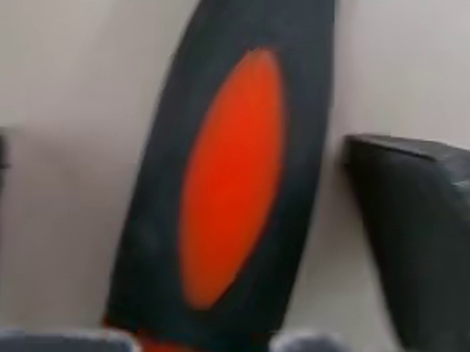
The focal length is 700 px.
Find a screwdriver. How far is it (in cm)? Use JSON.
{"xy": [220, 206], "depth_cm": 8.8}
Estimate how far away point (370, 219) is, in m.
0.102
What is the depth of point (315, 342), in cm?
6.0
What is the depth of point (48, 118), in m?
0.107
